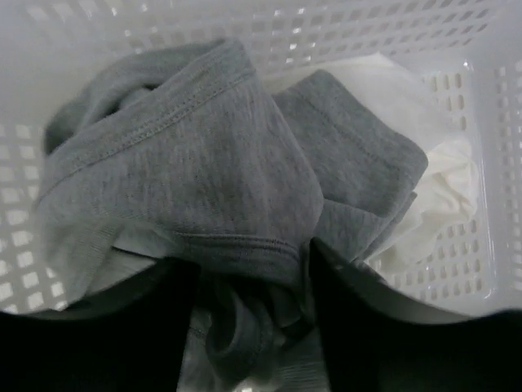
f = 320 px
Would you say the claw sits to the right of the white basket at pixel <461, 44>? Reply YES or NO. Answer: NO
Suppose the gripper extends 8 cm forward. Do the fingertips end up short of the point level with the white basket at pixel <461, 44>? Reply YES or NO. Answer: YES
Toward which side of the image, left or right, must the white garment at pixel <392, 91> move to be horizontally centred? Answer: left
